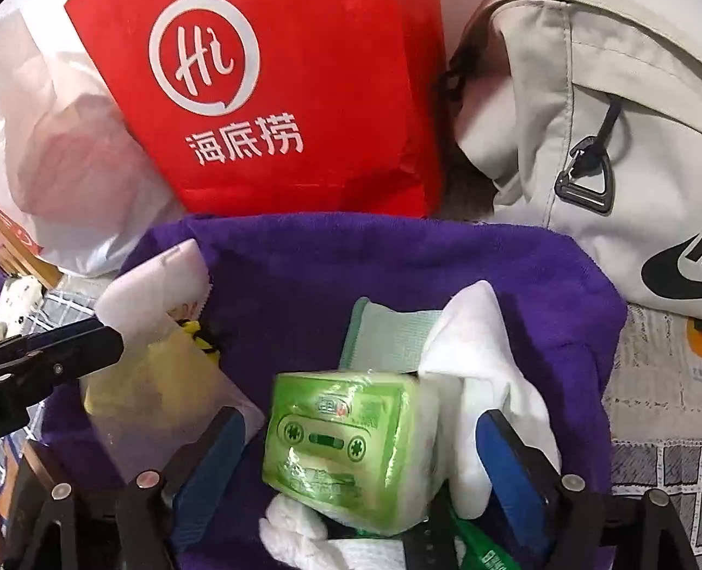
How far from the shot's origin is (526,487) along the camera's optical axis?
0.064 metres

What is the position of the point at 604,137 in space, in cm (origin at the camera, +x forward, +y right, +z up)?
(11.8, 12.2, 7.7)

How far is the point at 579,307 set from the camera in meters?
0.135

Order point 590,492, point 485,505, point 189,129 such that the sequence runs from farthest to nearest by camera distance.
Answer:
point 189,129 → point 485,505 → point 590,492

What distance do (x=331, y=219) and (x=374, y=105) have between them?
76 mm

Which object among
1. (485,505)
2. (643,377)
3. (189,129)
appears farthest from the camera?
(189,129)

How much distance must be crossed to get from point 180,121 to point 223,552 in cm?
25.9

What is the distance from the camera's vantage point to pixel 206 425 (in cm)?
15.3

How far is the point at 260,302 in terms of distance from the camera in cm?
21.7

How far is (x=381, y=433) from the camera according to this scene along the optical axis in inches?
4.22

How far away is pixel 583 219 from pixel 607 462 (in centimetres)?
12.0

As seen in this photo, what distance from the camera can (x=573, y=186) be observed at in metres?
0.140

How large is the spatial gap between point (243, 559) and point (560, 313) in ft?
0.629

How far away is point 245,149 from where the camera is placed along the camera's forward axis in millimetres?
199

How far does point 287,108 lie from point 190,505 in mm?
185

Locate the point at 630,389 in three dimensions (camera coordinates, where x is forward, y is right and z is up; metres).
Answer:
(0.131, 0.156, -0.053)

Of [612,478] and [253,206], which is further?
[253,206]

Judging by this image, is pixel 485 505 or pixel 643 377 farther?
pixel 643 377

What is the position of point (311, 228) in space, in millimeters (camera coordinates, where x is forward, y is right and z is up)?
(209, -25, 36)

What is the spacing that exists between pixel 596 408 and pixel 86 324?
26.7 cm

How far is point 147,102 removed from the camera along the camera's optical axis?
0.183 meters

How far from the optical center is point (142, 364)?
0.537 feet

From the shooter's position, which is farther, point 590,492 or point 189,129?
point 189,129
